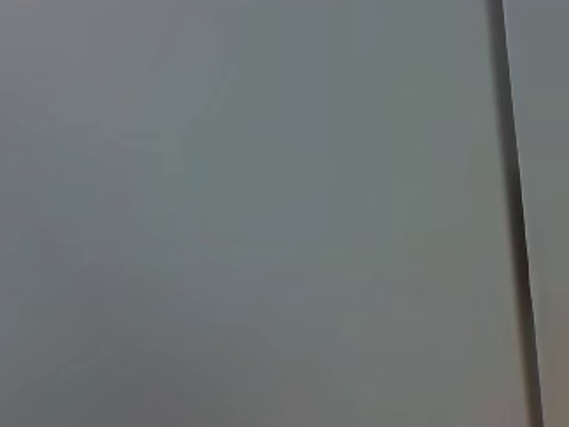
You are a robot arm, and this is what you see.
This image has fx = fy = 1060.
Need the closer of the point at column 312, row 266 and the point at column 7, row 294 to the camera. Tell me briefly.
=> The point at column 312, row 266.
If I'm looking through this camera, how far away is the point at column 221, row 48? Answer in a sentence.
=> The camera is 382 mm from the point at column 221, row 48.
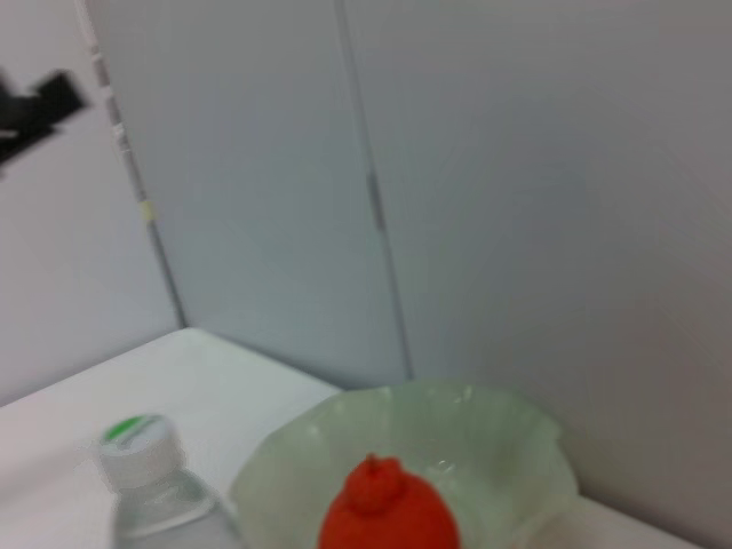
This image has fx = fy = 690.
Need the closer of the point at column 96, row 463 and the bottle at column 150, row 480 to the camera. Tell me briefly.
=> The bottle at column 150, row 480.
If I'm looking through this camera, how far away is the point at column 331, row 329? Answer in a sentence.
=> The camera is 661 mm from the point at column 331, row 329.
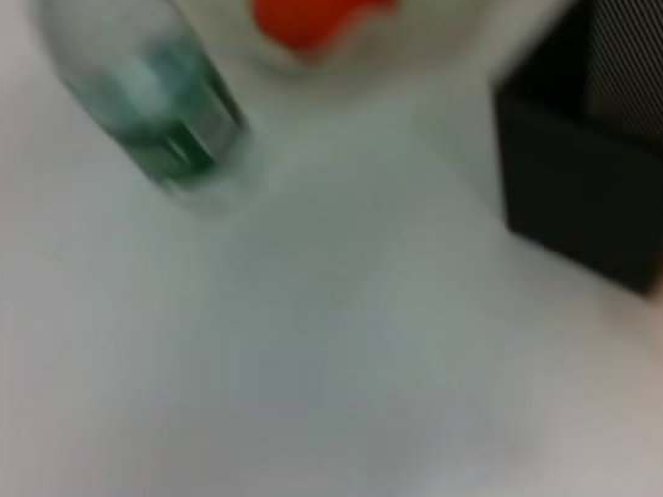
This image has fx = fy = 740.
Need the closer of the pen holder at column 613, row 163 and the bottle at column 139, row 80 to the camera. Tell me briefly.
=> The pen holder.
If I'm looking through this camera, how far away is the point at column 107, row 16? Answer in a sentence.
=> The camera is 296 mm from the point at column 107, row 16.
